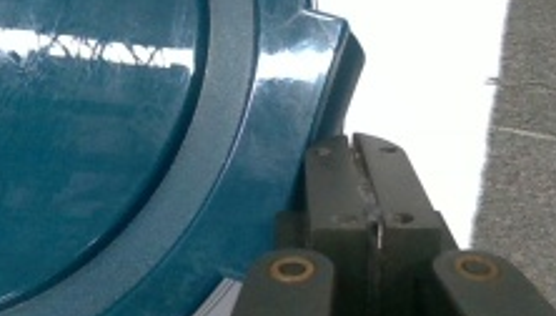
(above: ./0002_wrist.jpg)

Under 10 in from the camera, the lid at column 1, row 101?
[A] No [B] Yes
[B]
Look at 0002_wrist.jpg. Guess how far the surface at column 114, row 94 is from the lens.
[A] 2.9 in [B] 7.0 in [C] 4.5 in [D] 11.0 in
[C]
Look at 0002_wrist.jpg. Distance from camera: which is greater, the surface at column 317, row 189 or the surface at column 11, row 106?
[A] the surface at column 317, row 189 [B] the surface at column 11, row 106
[B]
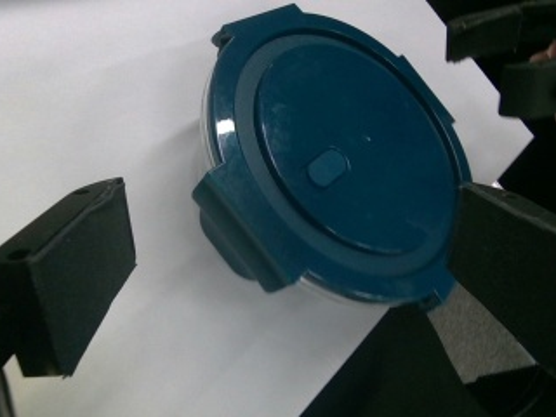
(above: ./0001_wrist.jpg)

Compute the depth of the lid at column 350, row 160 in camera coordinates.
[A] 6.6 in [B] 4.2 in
[A]
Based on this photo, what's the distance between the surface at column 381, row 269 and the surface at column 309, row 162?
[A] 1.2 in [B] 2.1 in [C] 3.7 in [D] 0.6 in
[B]
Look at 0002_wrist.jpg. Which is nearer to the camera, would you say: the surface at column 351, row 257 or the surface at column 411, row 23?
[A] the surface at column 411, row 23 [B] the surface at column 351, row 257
[B]
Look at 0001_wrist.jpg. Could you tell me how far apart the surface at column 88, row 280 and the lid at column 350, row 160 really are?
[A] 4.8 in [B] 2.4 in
[A]
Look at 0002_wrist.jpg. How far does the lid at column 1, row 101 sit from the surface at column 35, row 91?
0.3 in
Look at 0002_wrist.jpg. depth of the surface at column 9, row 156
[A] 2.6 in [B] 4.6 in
[B]
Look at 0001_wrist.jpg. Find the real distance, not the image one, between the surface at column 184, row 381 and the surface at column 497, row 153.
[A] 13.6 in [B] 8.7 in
[A]
